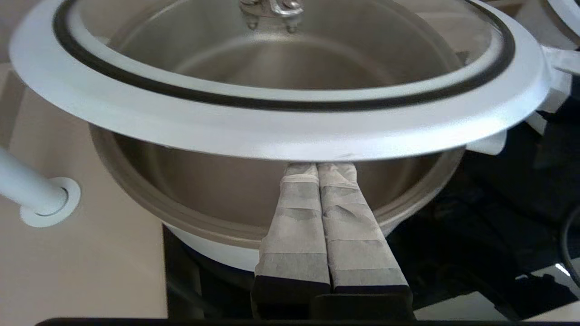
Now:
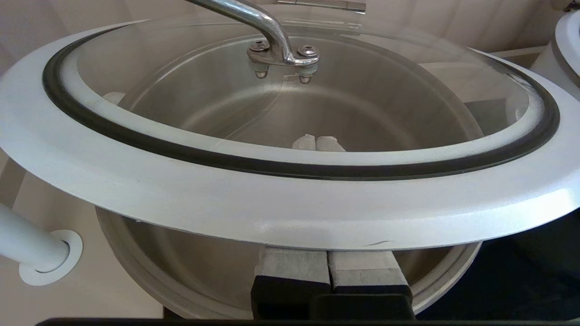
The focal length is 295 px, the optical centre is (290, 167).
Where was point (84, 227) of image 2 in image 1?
[80, 175]
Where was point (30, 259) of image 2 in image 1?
[30, 202]
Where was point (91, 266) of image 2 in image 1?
[90, 210]
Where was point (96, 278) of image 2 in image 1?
[95, 221]
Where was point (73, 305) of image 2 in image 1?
[75, 245]
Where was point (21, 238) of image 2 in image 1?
[21, 180]
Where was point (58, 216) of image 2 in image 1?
[53, 165]
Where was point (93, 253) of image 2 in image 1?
[91, 199]
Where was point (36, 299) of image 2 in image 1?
[39, 239]
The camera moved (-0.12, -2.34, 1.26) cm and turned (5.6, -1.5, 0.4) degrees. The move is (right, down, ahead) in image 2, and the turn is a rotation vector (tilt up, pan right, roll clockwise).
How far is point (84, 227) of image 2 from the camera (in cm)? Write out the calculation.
Match in image 1: (80, 175)
Lens distortion: small
Without the rotation = (80, 175) rotated by (-5.6, 1.5, -0.4) degrees = (90, 205)
Shift in y = 205 - 227 = -22 px
Pixels from centre = 205 - 167 = 38 px
Depth = (focal length * move down - pixels from centre * move ahead) / shift = (295 * (-2.34) - 38 * 1.26) / (-22) = (-690.3 - 47.88) / (-22) = -738.18 / (-22) = 33.6 cm
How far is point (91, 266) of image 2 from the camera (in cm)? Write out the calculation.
Match in image 1: (90, 210)
Lens distortion: small
Without the rotation = (90, 210) rotated by (-5.6, 1.5, -0.4) degrees = (98, 240)
Shift in y = 240 - 266 = -26 px
Pixels from centre = 240 - 167 = 73 px
Depth = (focal length * move down - pixels from centre * move ahead) / shift = (295 * (-2.34) - 73 * 1.26) / (-26) = (-690.3 - 91.98) / (-26) = -782.28 / (-26) = 30.1 cm
